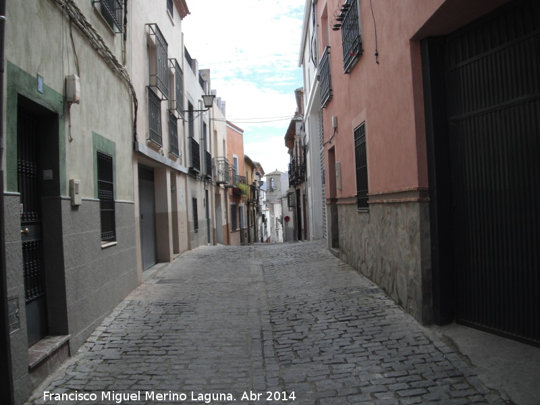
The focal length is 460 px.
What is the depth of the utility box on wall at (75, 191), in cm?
491.8
